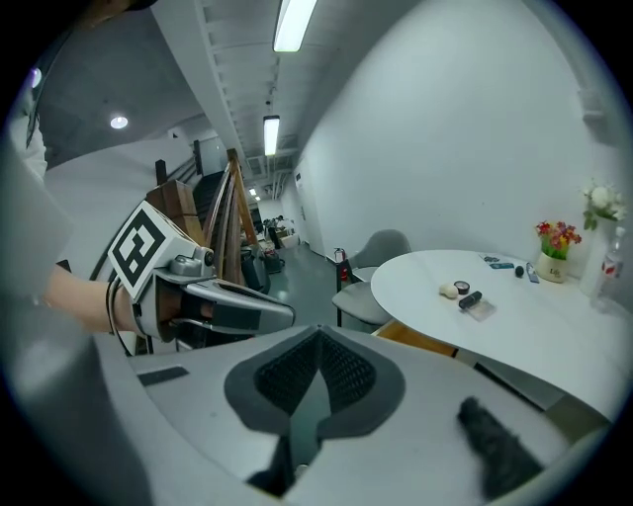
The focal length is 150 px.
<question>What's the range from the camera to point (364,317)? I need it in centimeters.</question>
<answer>76.0 cm</answer>
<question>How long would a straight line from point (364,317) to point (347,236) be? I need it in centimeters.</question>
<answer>120.6 cm</answer>
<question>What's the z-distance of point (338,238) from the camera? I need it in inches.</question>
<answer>82.1 in</answer>
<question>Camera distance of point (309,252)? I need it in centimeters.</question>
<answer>377.3 cm</answer>
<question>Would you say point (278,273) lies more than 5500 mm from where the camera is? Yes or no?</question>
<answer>No</answer>
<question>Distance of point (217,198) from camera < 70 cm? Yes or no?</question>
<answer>No</answer>
